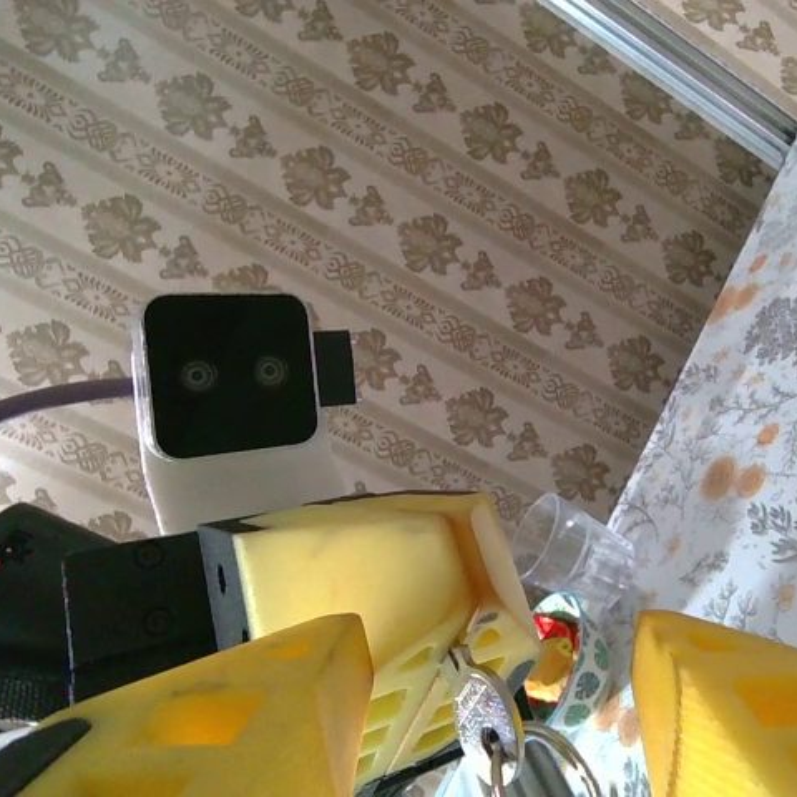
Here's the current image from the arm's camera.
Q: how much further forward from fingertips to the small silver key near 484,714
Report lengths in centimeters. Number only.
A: 0.7
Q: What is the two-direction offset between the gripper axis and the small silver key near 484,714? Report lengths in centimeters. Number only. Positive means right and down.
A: [-0.2, 2.4]
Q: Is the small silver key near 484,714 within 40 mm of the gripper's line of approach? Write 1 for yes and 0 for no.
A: 1
